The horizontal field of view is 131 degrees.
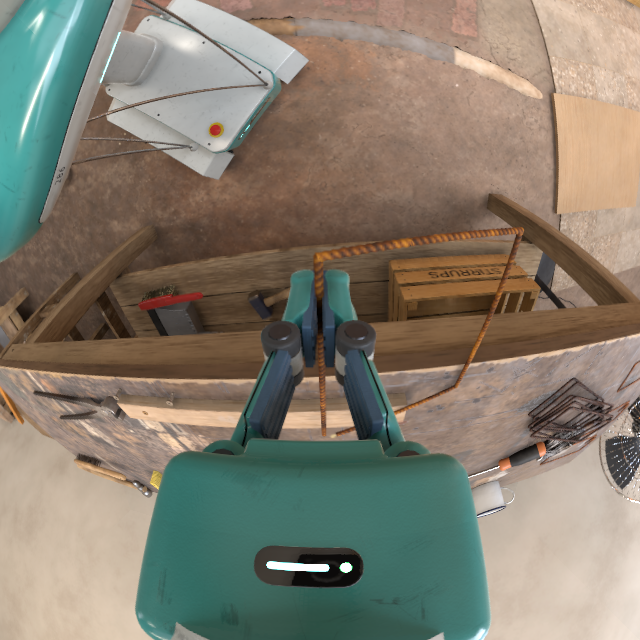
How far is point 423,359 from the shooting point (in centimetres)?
25.3

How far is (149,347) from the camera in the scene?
36.1cm

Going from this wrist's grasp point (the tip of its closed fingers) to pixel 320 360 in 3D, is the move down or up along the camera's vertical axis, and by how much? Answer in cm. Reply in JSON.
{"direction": "down", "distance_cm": 2.9}

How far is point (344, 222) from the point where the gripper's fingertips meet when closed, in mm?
989

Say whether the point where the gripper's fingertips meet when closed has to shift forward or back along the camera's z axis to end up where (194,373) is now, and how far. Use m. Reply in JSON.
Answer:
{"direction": "forward", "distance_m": 0.131}

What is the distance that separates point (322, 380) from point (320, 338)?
3.7 cm

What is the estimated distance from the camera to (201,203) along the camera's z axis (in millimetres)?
988

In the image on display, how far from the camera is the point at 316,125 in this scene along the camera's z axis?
0.81 m

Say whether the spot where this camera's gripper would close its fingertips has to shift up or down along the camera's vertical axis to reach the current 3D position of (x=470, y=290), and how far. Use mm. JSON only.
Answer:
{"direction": "up", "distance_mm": 65}

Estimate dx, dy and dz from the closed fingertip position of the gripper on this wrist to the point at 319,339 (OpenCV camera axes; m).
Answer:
(0.000, 0.017, 0.006)

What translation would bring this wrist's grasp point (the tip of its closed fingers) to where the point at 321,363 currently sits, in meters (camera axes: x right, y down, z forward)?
(0.001, 0.031, 0.020)

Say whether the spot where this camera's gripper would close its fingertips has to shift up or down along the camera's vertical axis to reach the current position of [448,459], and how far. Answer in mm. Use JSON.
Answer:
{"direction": "down", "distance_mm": 37}

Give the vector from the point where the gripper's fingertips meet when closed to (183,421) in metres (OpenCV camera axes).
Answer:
(-0.162, 0.127, 0.154)

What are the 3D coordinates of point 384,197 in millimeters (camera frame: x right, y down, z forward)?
(244, -464, 974)

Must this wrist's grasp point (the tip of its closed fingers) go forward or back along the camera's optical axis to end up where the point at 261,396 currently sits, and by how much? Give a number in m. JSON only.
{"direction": "back", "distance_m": 0.055}

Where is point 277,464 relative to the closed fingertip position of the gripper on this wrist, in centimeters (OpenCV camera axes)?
(-0.9, 3.7, -8.3)

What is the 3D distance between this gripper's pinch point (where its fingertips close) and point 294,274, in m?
0.02

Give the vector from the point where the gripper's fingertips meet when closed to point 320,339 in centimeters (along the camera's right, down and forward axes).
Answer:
(0.0, 1.7, 0.6)
